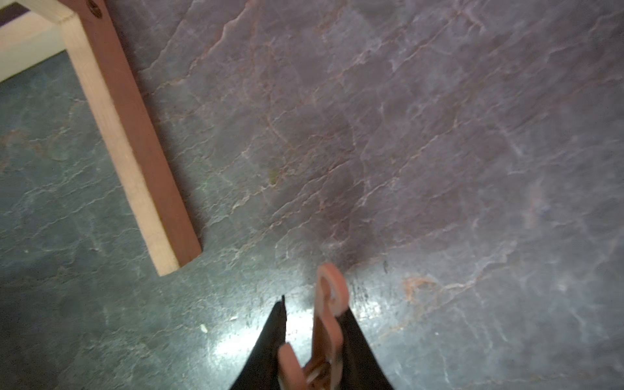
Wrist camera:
The distance from the table @ (439, 135) to the pink clothespin @ (326, 324) is 11 centimeters.
The distance from the point at (147, 74) to the point at (93, 269) is 12 centimeters.
The distance from the point at (284, 94) to the point at (517, 178) is 14 centimeters.
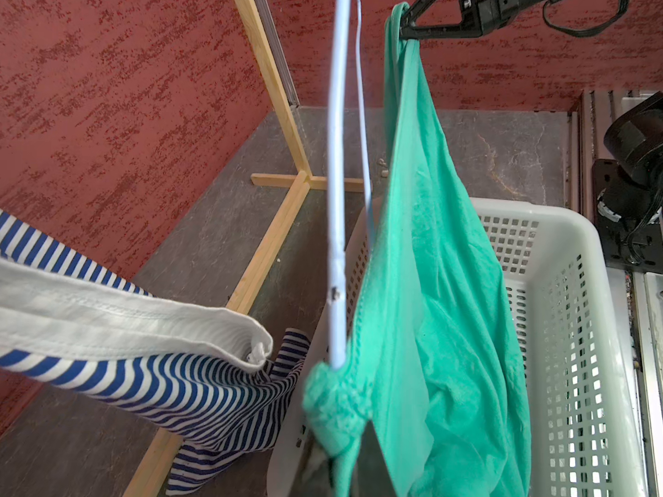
The distance from the point at (125, 354) to the point at (652, 459) is 45 centimeters.
The distance from the point at (44, 189) to the point at (556, 258) is 72 centimeters.
The distance from the point at (522, 231) to the point at (103, 464) is 60 centimeters.
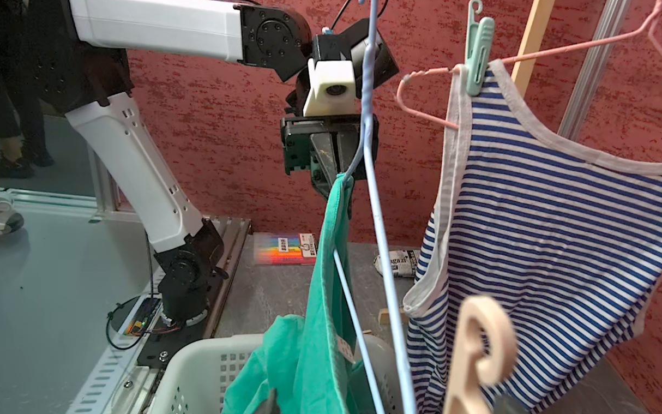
The distance from the point at (653, 214) to the point at (581, 293) is 11 centimeters.
The distance from the mint green clothespin @ (478, 58) to the point at (638, 110) is 57 centimeters.
The distance from the point at (96, 65) to the point at (298, 271) is 46 centimeters.
